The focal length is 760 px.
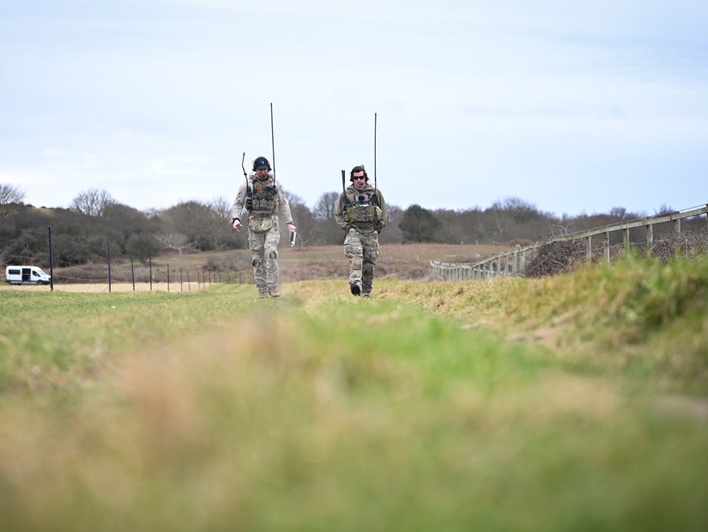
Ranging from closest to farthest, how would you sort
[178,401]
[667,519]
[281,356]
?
[667,519]
[178,401]
[281,356]

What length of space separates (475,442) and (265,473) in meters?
0.74

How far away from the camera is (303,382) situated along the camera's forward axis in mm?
3219

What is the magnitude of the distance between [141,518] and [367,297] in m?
11.5

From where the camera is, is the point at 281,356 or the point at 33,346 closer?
the point at 281,356

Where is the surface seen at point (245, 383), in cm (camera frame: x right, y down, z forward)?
(-45, 48, 310)

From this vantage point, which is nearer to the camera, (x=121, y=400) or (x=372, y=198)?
(x=121, y=400)

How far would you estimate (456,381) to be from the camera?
3.36 meters

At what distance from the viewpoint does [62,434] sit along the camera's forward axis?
3.38m

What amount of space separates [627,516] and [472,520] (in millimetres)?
445

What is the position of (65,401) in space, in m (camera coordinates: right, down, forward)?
(-1.60, 0.75, 4.15)

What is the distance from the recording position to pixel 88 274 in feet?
193

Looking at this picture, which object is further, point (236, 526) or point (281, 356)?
point (281, 356)

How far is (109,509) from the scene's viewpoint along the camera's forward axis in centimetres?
240

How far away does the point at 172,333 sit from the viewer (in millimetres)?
6609

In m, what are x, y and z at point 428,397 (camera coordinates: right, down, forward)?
(0.31, 0.54, 3.11)

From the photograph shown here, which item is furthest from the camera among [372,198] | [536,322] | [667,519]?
[372,198]

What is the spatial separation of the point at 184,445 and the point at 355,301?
792 cm

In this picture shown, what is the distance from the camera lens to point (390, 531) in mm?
2158

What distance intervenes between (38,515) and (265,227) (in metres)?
12.8

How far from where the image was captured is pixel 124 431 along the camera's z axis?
2.96 metres

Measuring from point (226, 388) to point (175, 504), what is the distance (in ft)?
2.56

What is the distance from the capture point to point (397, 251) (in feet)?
236
